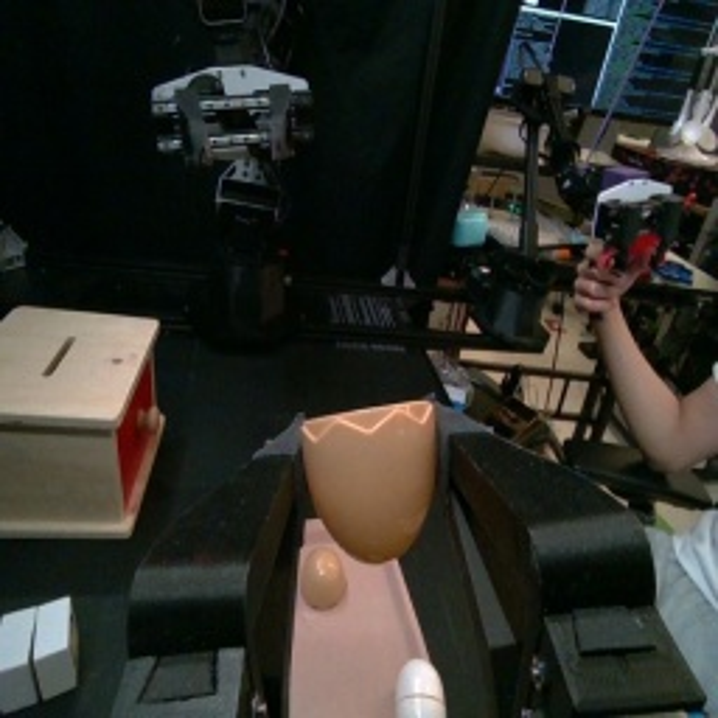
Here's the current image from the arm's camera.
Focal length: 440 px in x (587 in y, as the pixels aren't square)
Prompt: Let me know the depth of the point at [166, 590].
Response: around 3 in

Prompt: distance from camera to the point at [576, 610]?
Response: around 3 in

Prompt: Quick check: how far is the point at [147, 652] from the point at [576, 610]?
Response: around 3 in

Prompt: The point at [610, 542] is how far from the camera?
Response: around 3 in

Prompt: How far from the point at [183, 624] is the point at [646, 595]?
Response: around 3 in

